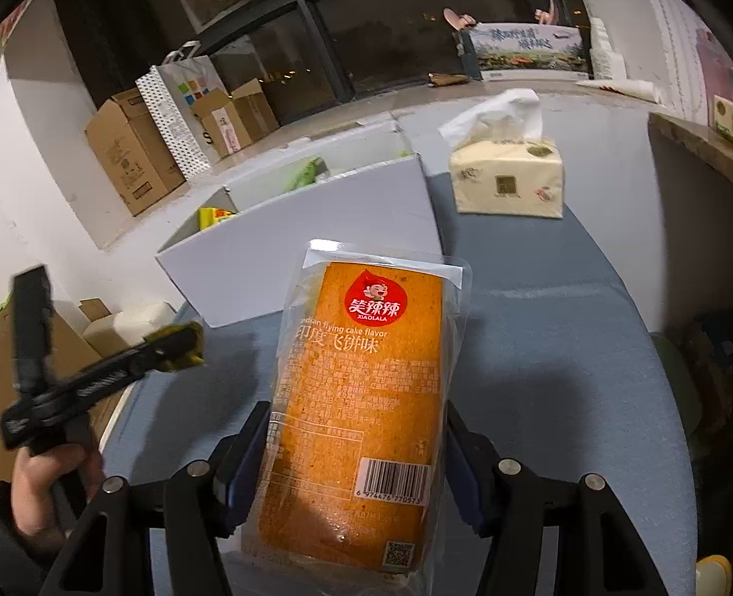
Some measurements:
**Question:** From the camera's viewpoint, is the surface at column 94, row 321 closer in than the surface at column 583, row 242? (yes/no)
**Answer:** No

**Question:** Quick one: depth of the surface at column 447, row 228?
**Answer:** It's about 0.351 m away.

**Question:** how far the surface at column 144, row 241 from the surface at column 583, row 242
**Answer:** About 0.891 m apart.

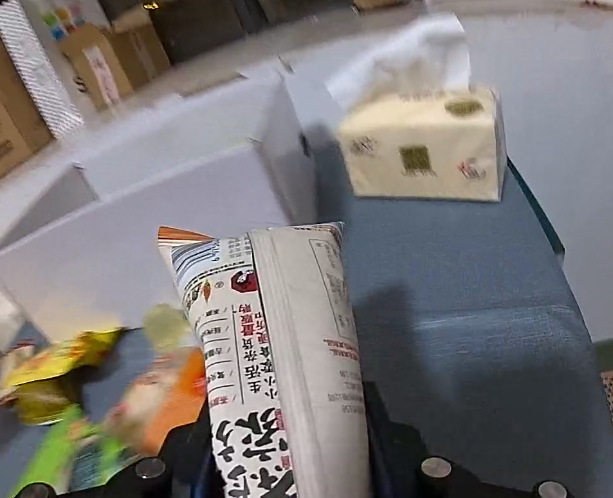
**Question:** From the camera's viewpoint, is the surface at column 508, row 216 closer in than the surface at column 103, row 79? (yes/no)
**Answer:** Yes

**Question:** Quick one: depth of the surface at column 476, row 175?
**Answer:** It's about 0.290 m away.

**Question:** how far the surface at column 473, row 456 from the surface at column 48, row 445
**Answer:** About 0.227 m apart.

